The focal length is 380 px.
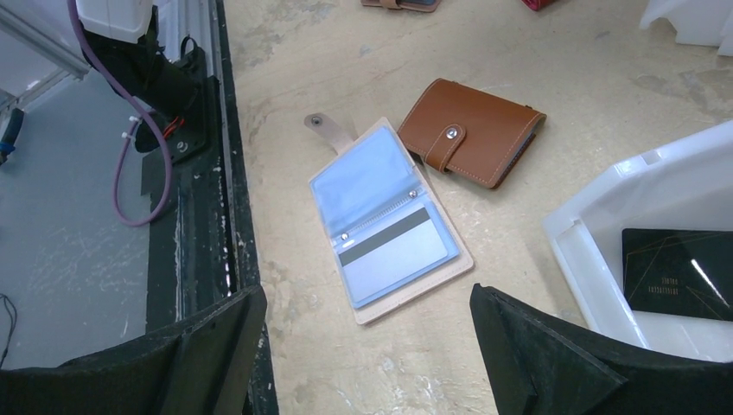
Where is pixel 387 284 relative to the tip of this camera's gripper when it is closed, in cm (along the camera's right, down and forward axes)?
(1.3, 3.1, 15.1)

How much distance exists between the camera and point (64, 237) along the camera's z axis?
0.53 meters

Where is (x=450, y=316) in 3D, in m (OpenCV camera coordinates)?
(0.058, 0.077, 0.280)

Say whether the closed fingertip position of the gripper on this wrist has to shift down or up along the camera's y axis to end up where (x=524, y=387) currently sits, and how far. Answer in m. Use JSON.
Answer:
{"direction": "down", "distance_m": 0.019}

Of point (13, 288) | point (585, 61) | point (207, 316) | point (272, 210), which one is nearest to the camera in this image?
point (207, 316)

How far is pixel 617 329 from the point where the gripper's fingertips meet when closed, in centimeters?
14.9

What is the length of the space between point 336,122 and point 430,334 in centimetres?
23.6

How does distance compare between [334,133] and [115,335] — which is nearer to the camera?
[334,133]

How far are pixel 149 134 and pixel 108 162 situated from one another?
0.279 ft

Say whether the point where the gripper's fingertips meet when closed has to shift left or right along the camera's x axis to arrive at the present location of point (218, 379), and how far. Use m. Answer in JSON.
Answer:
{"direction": "left", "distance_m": 0.040}

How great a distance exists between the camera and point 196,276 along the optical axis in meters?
0.40

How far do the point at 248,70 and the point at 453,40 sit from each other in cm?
28.1

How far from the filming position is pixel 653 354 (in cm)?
7.3

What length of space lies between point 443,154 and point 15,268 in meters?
0.65

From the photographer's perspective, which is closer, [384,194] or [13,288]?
[384,194]

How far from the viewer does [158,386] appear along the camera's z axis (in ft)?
0.24

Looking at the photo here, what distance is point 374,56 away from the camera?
0.41 metres

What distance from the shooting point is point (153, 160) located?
504 millimetres

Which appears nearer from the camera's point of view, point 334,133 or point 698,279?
point 698,279

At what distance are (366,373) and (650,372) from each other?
0.26 m

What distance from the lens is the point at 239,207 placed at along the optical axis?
0.42 meters

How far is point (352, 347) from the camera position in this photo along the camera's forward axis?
0.30 m

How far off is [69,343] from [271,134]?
0.34 meters

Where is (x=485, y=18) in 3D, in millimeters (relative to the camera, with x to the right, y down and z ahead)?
(111, -192, 369)

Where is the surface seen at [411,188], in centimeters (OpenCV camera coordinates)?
(3.2, -2.0, 32.0)

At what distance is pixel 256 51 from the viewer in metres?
0.51

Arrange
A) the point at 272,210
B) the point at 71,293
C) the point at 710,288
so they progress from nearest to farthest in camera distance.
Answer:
the point at 710,288, the point at 272,210, the point at 71,293
